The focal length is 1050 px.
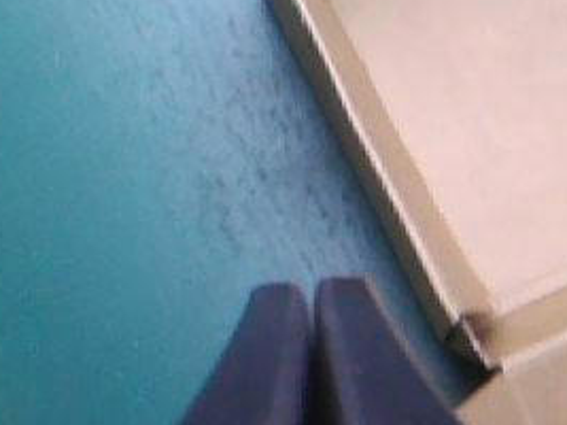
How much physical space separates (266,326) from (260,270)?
0.326 m

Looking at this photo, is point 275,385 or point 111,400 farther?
point 111,400

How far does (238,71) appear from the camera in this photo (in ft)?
1.475

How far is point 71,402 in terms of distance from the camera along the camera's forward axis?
42.6cm

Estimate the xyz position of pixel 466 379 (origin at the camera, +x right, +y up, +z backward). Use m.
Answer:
(0.070, -0.063, -0.413)

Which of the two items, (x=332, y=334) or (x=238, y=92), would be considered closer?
(x=332, y=334)

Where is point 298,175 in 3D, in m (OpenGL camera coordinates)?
(0.006, 0.015, -0.437)

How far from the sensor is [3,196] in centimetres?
44.6

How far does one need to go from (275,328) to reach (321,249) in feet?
1.068

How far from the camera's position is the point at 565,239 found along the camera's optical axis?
419mm

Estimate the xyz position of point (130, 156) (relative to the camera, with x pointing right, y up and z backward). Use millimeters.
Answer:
(-65, 24, -445)

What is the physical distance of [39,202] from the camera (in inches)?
17.48

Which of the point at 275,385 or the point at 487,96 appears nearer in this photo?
the point at 275,385

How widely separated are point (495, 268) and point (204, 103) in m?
0.139

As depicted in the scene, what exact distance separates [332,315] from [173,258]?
331 millimetres

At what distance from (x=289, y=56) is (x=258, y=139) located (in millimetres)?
39

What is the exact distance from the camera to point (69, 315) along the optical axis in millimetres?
433

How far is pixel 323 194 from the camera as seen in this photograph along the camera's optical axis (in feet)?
1.426

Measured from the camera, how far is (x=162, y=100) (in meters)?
0.449

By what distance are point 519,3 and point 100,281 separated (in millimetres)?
211

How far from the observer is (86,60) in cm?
45.6
